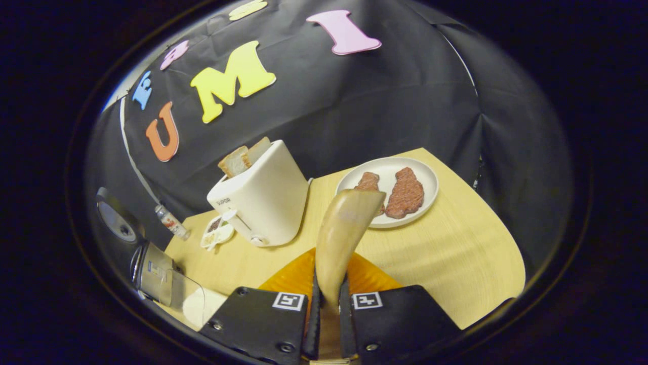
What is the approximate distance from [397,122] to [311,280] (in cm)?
54.1

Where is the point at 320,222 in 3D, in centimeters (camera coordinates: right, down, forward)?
(-0.9, 8.0, 30.7)

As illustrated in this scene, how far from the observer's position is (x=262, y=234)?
10.37 inches

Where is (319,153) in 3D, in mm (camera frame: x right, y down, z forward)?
(-21, -123, 540)

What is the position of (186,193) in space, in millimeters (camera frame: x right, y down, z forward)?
(-747, 49, 632)

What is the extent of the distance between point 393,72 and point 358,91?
0.490 ft

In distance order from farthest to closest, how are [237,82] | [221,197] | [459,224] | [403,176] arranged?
1. [237,82]
2. [403,176]
3. [221,197]
4. [459,224]

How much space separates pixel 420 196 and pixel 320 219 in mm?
193

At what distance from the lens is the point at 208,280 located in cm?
24.7

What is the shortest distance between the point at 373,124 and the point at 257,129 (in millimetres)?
395

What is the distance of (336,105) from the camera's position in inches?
17.61

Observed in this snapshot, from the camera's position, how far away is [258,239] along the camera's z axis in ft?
0.85

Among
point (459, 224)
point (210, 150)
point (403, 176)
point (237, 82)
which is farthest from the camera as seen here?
point (210, 150)

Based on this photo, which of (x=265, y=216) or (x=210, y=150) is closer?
(x=265, y=216)

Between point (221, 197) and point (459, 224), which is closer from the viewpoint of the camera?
point (459, 224)

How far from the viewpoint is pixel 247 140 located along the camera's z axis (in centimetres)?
52.0

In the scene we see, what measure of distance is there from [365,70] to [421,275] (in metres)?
0.58

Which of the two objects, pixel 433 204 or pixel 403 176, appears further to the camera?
pixel 403 176

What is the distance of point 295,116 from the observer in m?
0.47

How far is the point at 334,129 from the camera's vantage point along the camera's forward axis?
0.49 metres

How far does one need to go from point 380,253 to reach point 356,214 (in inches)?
6.44

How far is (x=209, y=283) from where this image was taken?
0.773 feet

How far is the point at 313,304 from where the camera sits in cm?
6.6
